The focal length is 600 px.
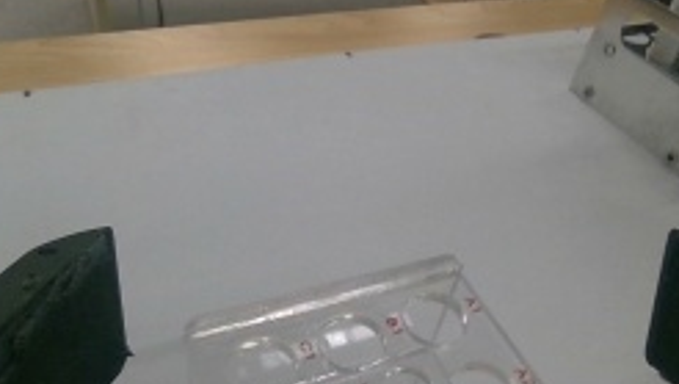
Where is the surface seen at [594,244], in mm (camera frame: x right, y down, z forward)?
(124, 26, 293)

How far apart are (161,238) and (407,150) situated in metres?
0.144

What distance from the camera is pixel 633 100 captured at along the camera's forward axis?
1.202 feet

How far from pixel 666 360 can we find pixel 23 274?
9.7 centimetres

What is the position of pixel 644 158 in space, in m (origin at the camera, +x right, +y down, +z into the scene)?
(0.178, -0.019, 0.357)

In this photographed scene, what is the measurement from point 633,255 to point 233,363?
0.742ft

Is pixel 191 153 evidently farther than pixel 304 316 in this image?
Yes

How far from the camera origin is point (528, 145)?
35.4cm

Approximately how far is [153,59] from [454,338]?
33.4 cm

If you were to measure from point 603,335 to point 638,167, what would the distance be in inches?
5.45

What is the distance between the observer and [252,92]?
0.359 meters

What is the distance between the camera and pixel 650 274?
0.282m

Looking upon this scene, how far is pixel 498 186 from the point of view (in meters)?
0.319

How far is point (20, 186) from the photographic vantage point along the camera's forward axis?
0.898ft

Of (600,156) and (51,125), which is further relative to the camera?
(600,156)

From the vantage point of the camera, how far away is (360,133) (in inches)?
13.42

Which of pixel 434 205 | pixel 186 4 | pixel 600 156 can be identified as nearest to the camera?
pixel 434 205

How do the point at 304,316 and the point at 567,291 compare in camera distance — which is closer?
the point at 304,316

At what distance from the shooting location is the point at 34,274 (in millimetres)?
74

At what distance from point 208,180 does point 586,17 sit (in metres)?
0.416

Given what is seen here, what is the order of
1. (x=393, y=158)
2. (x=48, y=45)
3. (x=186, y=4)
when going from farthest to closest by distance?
(x=186, y=4)
(x=48, y=45)
(x=393, y=158)

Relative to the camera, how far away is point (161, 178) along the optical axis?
0.291m

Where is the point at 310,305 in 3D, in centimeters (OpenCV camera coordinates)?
(-0.8, 2.9, 15.2)
